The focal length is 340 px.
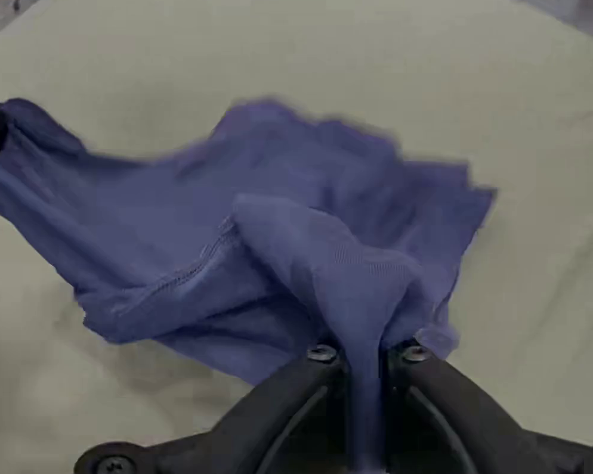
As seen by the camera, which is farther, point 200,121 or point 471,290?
point 200,121

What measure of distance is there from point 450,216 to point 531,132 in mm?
299

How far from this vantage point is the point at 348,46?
50.1 cm

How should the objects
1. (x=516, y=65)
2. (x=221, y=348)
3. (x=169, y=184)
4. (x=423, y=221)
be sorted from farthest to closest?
(x=516, y=65), (x=169, y=184), (x=423, y=221), (x=221, y=348)

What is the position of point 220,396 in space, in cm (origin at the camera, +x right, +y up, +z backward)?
(-7.0, -13.9, -27.8)

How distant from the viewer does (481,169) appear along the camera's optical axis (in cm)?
38.1

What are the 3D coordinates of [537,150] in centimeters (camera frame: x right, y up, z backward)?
(35.0, 12.0, -39.6)

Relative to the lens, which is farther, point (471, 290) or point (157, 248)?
point (471, 290)

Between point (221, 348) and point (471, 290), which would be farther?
point (471, 290)

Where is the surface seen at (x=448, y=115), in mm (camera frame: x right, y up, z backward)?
(214, 172, -426)

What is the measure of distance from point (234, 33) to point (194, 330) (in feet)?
1.674

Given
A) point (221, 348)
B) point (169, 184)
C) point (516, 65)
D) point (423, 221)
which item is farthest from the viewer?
point (516, 65)

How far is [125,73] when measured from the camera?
474 millimetres

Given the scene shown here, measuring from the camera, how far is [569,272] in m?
0.311

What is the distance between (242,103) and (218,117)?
37 millimetres

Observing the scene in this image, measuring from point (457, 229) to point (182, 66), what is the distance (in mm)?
463

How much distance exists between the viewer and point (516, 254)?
12.84 inches

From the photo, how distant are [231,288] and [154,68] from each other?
45.0 cm

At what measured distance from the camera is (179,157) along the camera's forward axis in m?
0.372

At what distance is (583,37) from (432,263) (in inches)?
38.78

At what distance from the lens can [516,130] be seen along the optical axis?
1.362 feet

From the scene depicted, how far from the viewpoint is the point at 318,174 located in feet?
1.097

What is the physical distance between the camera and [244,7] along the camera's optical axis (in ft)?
1.862
